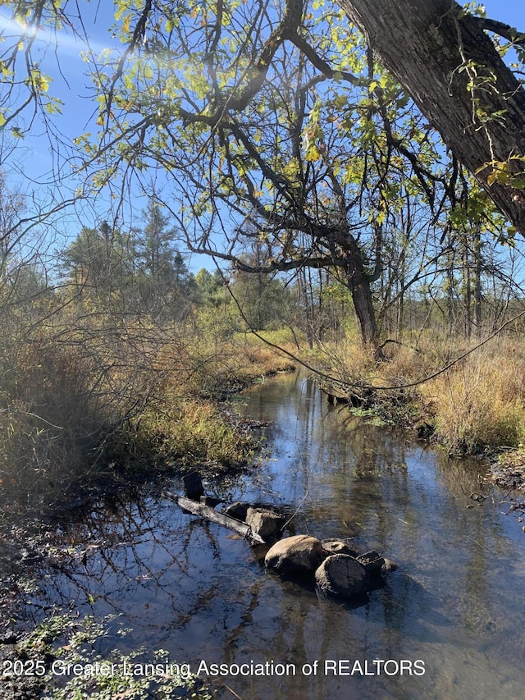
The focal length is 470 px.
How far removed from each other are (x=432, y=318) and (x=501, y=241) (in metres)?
9.91

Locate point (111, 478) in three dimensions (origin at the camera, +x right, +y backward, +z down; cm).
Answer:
(-227, -702, 193)

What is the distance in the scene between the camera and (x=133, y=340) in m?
6.83

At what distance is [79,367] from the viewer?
22.6 ft

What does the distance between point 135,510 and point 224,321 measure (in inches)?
405

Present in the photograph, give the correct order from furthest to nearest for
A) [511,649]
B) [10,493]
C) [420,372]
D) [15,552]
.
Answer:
[420,372], [10,493], [15,552], [511,649]

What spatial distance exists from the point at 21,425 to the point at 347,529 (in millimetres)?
4258

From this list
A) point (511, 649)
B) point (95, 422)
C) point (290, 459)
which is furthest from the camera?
point (290, 459)

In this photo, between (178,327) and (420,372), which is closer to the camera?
(178,327)

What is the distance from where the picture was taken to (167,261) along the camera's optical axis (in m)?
5.17

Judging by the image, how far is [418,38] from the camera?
7.06ft

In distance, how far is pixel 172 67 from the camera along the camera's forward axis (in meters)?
3.58

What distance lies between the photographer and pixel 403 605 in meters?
4.15

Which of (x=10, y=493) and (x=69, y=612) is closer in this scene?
(x=69, y=612)

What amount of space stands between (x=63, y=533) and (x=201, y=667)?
2714mm

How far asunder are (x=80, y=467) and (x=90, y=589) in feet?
8.70

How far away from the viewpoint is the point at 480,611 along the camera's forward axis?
407 cm

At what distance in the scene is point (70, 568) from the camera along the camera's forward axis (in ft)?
15.2

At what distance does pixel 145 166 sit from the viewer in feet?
12.9

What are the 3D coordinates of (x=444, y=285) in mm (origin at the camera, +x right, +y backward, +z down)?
(1770, -4539, -631)

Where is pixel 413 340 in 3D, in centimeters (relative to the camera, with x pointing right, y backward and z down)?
(431, -1334, -26)

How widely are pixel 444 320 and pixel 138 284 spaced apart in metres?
7.41

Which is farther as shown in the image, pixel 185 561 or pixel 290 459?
pixel 290 459
